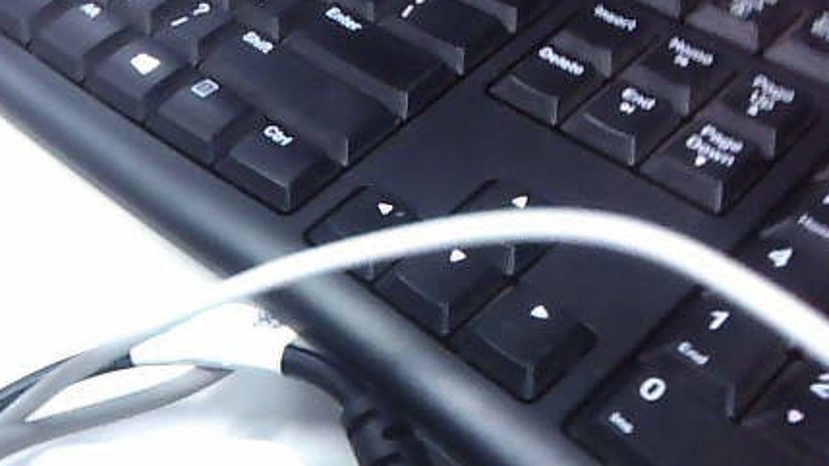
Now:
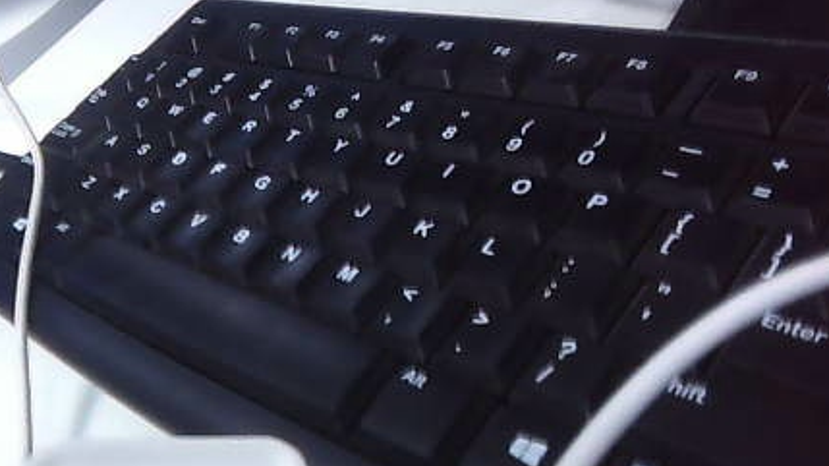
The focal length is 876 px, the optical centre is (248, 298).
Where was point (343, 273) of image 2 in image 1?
out of view
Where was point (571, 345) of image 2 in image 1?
[205, 7]
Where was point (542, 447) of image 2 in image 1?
[154, 63]
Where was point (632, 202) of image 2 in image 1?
out of view
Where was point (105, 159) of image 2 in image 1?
out of view
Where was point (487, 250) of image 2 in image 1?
out of view
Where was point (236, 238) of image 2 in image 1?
out of view
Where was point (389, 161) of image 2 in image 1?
out of view
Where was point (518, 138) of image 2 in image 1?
out of view
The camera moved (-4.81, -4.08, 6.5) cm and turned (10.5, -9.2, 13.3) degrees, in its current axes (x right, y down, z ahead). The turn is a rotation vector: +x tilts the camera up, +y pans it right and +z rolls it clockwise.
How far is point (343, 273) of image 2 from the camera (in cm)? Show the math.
In image 1: out of view, so can't triangulate
Estimated depth: about 20.8 cm
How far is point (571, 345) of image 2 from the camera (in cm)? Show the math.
In image 1: (205, 7)
Lens distortion: small
Without the rotation = (205, 7) rotated by (-10.5, 9.2, -13.3) degrees = (299, 177)
Parallax in x = 299 - 571 = -272 px
Pixels from centre = 299 - 248 = 51 px
Depth = (focal length * move right - pixels from centre * move ahead) / parallax = (876 * (-4.81) - 51 * 6.5) / (-272) = (-4213.56 - 331.5) / (-272) = -4545.06 / (-272) = 16.7 cm
